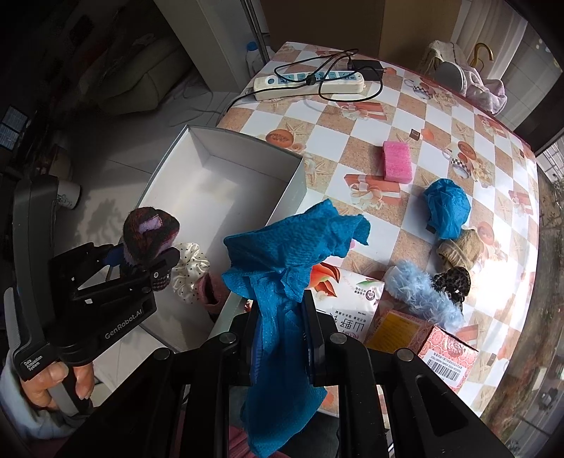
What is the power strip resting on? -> The checked tablecloth
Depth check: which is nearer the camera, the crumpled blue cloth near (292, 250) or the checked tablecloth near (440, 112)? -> the crumpled blue cloth
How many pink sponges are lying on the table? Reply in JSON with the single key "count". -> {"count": 1}
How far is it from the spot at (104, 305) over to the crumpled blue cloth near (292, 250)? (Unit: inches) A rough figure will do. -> 5 inches
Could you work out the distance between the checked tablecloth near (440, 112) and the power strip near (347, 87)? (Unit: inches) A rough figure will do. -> 9 inches
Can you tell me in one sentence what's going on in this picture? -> Black grippers, one of them holding a bright blue cloth, work over a table with a checked cloth, where a white bin, boxes, a sponge, a power strip and assorted small fabric items are laid out, while a person's hand holds a gripper at the left.
